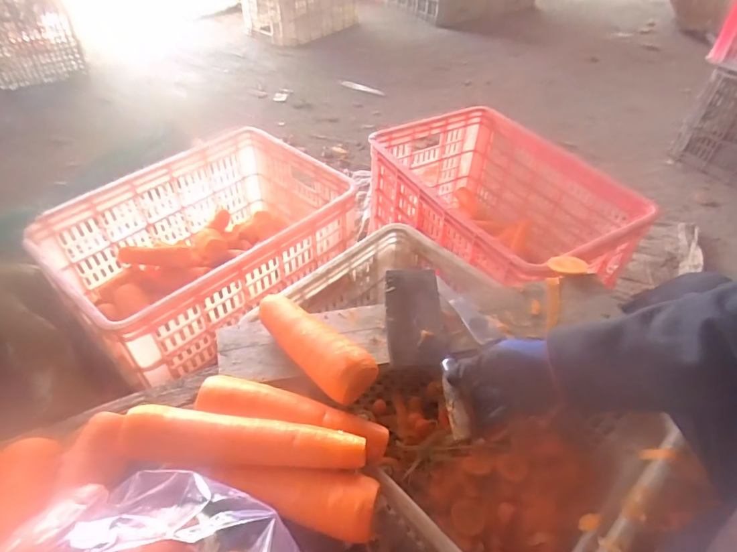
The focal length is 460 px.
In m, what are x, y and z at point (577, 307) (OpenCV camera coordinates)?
(0.289, 0.043, 0.642)

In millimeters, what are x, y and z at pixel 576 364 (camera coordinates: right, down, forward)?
(191, 81, 427)

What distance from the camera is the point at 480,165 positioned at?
1.209 meters

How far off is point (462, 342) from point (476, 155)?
72.5 cm

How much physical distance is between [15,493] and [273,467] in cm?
25.2

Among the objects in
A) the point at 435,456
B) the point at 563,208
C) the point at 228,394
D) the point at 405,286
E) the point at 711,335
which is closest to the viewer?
the point at 711,335

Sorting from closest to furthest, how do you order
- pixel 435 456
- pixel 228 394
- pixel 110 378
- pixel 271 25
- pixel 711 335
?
1. pixel 711 335
2. pixel 228 394
3. pixel 435 456
4. pixel 110 378
5. pixel 271 25

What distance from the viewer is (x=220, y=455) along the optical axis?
18.45 inches

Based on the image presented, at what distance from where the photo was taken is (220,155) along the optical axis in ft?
3.445

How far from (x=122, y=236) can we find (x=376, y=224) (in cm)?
56.1

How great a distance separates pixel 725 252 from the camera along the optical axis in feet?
4.081

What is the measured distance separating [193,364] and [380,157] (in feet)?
1.833

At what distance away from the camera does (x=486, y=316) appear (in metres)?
0.638

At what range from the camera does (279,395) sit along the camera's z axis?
1.728 feet

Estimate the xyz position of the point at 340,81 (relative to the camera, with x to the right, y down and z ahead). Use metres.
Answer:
(-0.111, -0.774, 1.847)

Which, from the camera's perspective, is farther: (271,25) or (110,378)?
(271,25)

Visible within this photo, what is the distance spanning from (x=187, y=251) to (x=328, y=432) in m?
0.623

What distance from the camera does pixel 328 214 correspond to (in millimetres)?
852

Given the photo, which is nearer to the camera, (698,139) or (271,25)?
(698,139)

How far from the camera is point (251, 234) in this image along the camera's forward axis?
3.610 feet

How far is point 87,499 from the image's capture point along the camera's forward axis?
1.348ft

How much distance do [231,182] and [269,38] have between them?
1428 mm

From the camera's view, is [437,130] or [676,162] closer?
[437,130]
